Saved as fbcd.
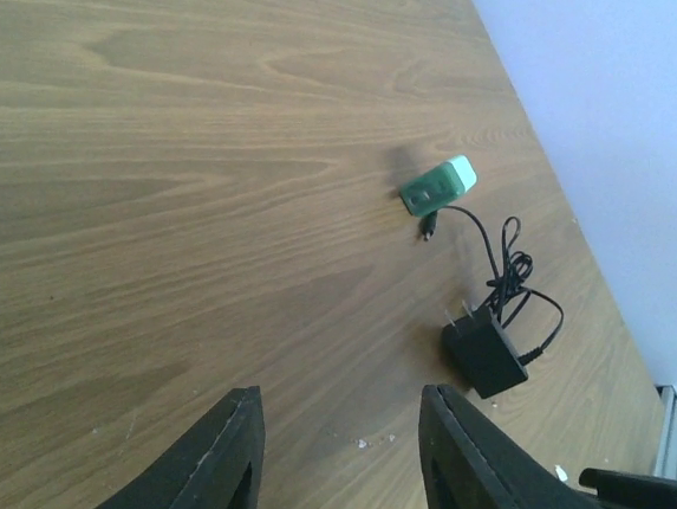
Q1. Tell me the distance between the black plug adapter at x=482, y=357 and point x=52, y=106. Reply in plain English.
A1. 26.9 cm

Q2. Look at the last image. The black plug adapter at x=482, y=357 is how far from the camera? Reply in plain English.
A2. The camera is 29.8 cm from the black plug adapter at x=482, y=357.

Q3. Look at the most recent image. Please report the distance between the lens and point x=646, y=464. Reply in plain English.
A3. Its depth is about 50.1 cm.

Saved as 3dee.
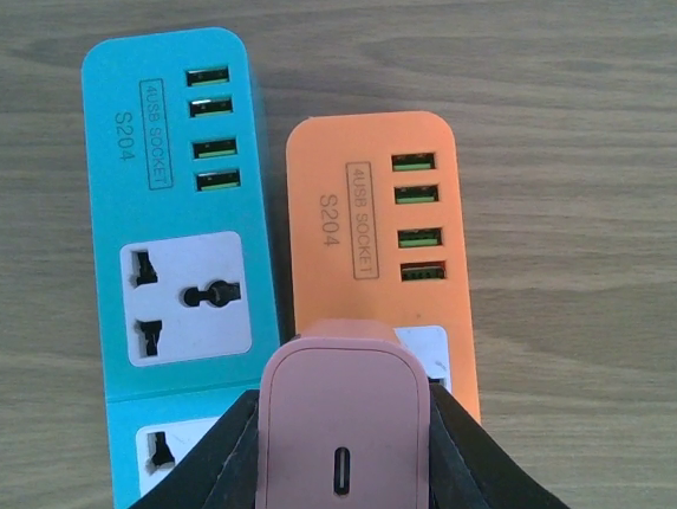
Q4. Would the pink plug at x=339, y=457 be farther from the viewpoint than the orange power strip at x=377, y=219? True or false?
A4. false

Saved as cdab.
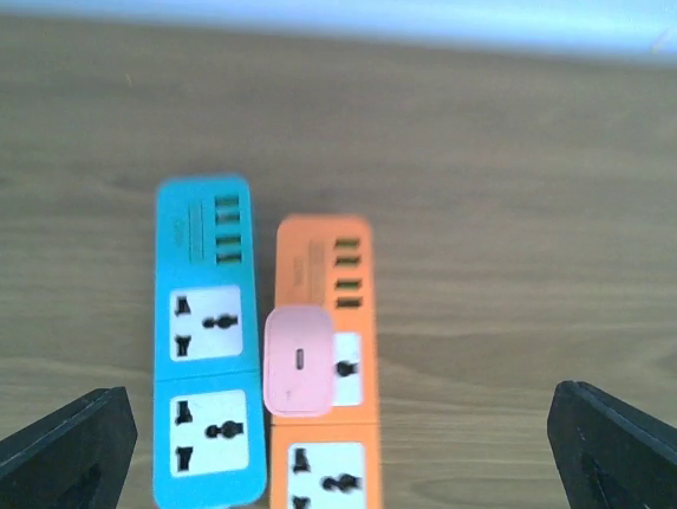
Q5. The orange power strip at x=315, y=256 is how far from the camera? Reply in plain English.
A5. It's about 23.6 cm away.

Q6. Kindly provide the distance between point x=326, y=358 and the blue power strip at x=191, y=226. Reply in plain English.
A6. Somewhere around 10.5 cm.

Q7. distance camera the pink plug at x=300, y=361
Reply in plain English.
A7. Close to 17.9 cm.

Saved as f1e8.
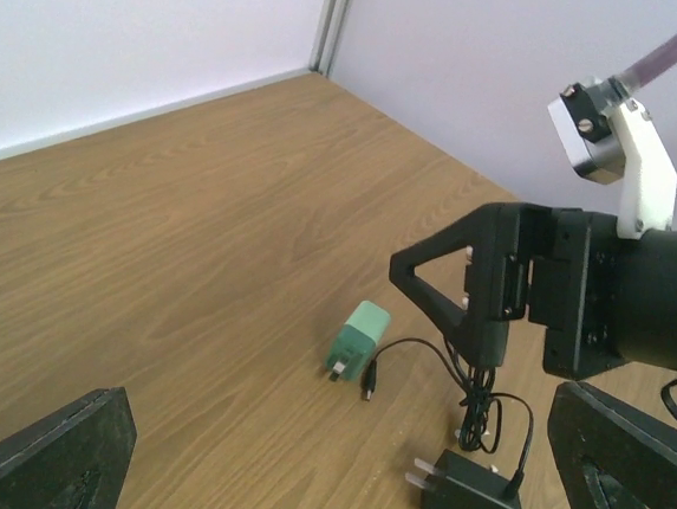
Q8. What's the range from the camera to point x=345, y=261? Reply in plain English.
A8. That's 42.7 cm.

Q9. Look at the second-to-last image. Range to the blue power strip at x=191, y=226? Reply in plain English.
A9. The camera is 23.7 cm from the blue power strip at x=191, y=226.

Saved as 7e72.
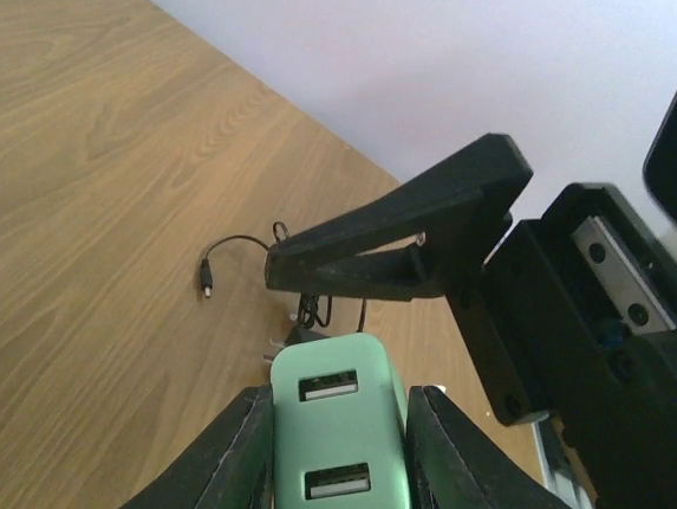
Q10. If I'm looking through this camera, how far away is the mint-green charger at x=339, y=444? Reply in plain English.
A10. About 8.8 cm.

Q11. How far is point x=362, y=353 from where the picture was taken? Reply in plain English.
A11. I'd say 9.6 cm.

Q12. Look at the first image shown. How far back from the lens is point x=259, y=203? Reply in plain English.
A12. Roughly 24.5 cm from the viewpoint.

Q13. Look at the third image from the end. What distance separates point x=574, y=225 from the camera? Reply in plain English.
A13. Close to 28.9 cm.

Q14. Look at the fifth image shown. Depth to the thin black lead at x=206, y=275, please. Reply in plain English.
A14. Around 32.7 cm.

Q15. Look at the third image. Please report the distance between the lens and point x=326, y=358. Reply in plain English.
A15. Somewhere near 18.0 cm.

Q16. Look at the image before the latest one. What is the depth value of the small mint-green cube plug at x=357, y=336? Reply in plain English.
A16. I'd estimate 31.9 cm.

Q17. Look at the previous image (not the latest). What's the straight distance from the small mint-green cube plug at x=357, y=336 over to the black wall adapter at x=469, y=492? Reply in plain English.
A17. approx 11.5 cm

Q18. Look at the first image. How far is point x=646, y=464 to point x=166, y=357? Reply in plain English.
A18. Approximately 54.6 cm.

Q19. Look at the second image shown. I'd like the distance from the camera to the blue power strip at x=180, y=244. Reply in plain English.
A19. Looks like 12.8 cm.

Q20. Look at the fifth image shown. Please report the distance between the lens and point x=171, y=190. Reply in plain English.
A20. Point x=171, y=190 sits about 37.1 cm away.

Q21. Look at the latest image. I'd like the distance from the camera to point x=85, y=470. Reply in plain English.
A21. Approximately 21.4 cm.

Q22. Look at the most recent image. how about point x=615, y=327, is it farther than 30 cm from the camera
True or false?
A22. false

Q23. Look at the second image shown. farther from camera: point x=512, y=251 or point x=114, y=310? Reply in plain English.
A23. That would be point x=512, y=251.

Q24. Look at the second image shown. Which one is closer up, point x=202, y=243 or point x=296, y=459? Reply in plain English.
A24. Point x=296, y=459 is closer to the camera.

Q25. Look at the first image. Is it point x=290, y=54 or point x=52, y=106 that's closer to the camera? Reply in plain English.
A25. Going with point x=52, y=106.

